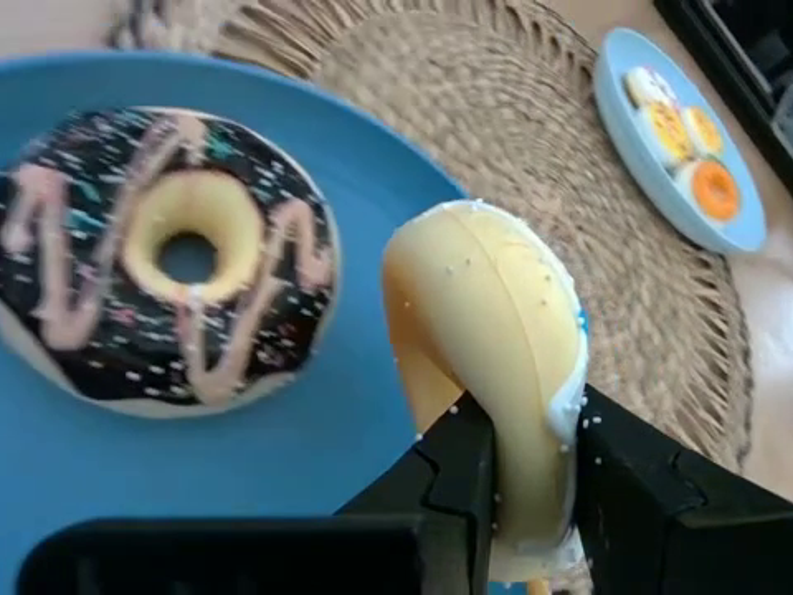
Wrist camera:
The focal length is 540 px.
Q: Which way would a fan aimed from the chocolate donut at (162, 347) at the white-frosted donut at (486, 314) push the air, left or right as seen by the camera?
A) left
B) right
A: B
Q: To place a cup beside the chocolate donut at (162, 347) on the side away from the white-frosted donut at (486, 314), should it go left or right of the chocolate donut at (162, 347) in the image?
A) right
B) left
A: B
